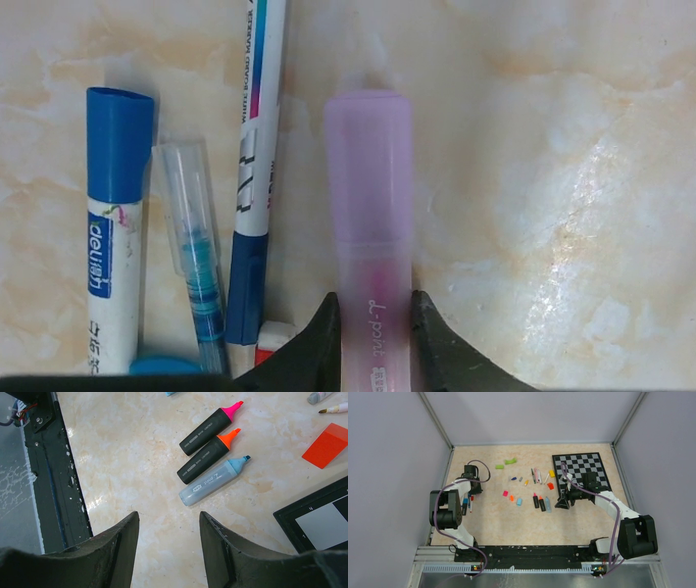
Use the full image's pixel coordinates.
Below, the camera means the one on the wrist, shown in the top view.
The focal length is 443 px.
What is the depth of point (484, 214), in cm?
14.0
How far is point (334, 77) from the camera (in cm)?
12.6
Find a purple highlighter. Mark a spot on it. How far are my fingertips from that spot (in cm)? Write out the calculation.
Where the fingertips would meet: at (381, 302), depth ≈ 14.9 cm
Purple highlighter: at (369, 214), depth ≈ 12.3 cm
Forward = object depth - fingertip depth = 12.3 - 14.9 = -2.6 cm
Right of the fingertips ≈ -0.3 cm
Down from the fingertips ≈ -2.8 cm
Straight-line distance = √(forward² + right² + down²) = √((-2.6)² + (-0.3)² + (-2.8)²) = 3.8 cm
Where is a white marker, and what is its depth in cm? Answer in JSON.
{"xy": [252, 184], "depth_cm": 12.9}
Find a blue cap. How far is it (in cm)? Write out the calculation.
Location: (120, 143)
Opposite edges: (121, 90), (121, 203)
Span in the image = 203 - 90 = 113 px
True span ≈ 3.2 cm
Distance from the camera = focal length × true span / span in the image = 443 × 3.2 / 113 = 12.5 cm
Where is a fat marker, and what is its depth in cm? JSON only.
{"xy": [109, 275], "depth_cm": 13.6}
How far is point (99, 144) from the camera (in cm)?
12.2
